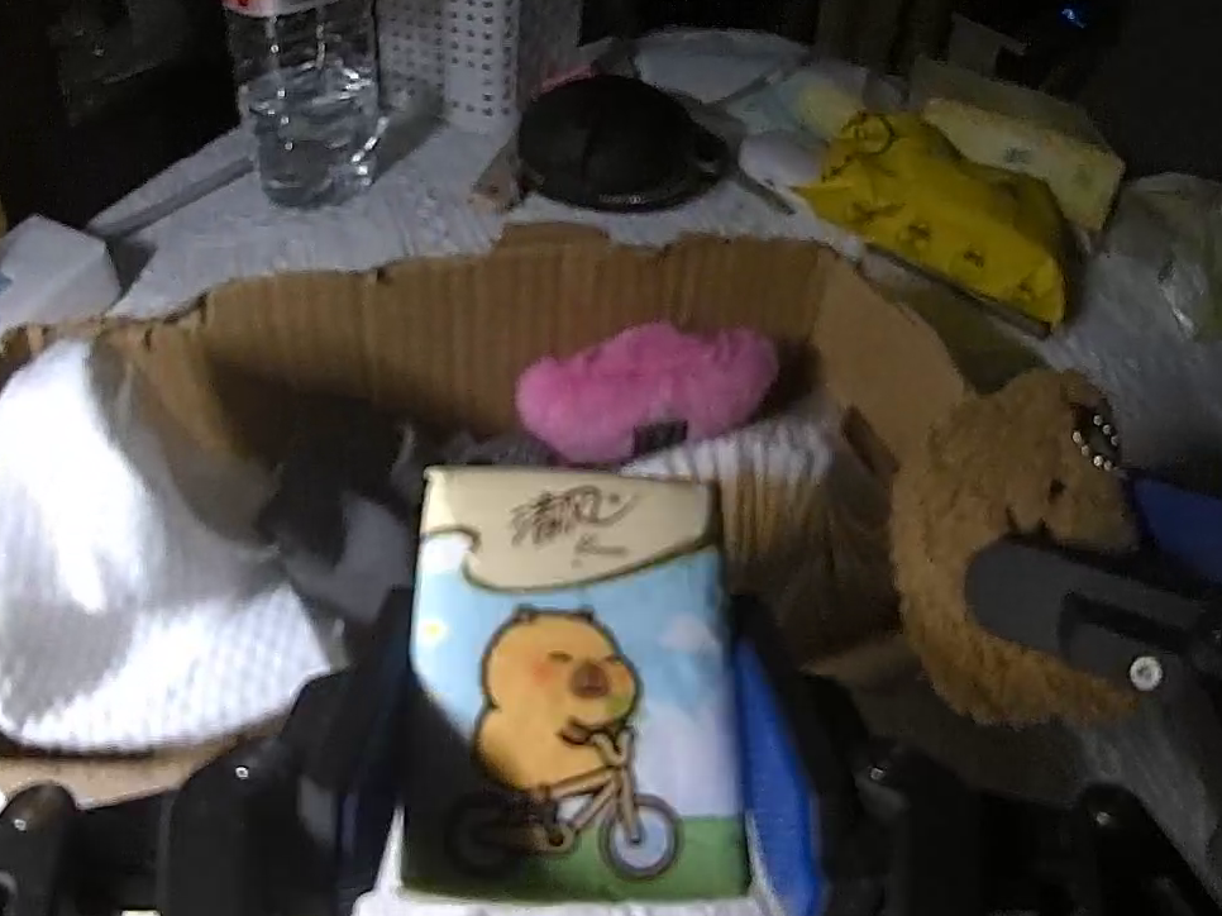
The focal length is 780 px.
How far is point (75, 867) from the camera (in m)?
0.061
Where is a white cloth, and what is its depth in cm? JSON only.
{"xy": [113, 609], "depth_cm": 12.9}
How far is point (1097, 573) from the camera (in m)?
0.102
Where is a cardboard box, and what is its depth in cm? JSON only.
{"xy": [435, 340], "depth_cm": 22.6}
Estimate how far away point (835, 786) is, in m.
0.074
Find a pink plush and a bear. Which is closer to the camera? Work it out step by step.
Pink plush: pixel (653, 375), depth ≈ 21.3 cm
Bear: pixel (562, 688), depth ≈ 9.7 cm
Depths: 9.7 < 21.3
Closer: bear
